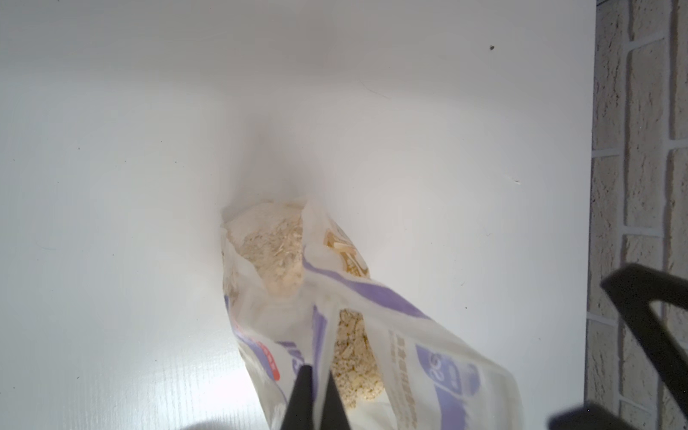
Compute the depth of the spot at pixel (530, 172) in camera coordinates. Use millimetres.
410 mm, roughly.

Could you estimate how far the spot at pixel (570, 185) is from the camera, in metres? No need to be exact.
The camera is 0.45 m from the spot at pixel (570, 185).

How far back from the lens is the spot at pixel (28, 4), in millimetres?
179 mm, roughly.

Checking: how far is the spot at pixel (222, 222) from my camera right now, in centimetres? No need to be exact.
About 24 cm from the camera.

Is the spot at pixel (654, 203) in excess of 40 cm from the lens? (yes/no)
yes

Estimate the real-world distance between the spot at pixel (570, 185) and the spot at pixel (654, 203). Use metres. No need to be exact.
About 0.15 m apart.

